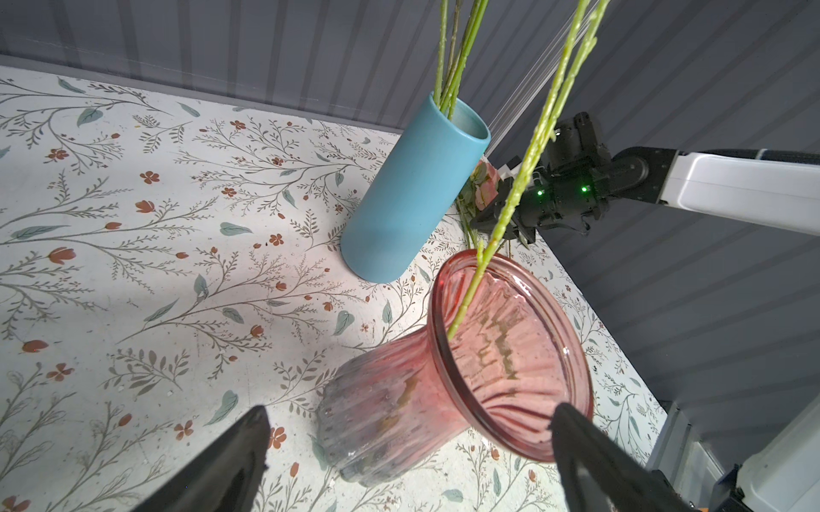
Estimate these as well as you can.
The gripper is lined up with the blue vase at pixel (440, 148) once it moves 0.027 metres to the right and 0.053 metres up.
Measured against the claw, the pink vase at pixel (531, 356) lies right.
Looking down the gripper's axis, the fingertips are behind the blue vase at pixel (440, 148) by 0.203 metres.
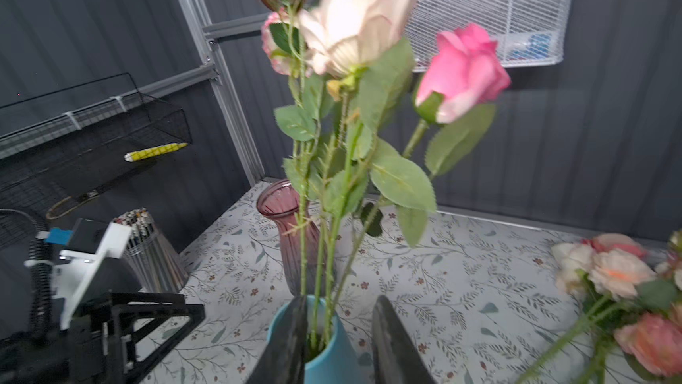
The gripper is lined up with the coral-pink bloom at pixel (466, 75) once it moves 0.074 metres to the right and 0.058 metres up.
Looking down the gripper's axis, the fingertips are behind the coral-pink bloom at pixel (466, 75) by 0.103 metres.
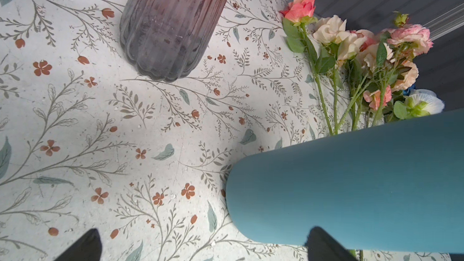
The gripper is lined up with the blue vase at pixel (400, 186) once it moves 0.112 metres to the right and 0.002 metres up.
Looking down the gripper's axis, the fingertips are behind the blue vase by 0.028 metres.
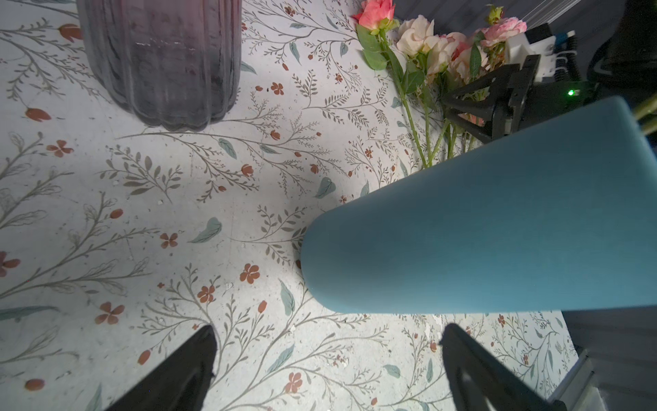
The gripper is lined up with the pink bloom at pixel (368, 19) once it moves 0.067 metres to the right and 0.173 metres up.
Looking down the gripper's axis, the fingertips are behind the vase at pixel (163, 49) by 0.099 metres.
